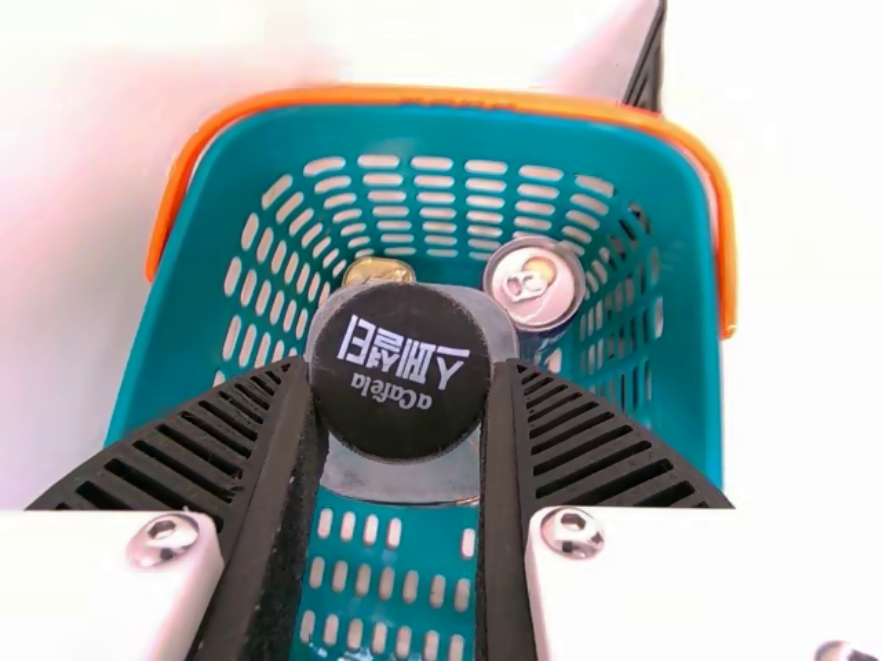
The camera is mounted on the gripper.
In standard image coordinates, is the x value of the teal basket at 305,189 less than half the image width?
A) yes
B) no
A

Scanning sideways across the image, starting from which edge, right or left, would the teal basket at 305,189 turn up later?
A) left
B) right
B

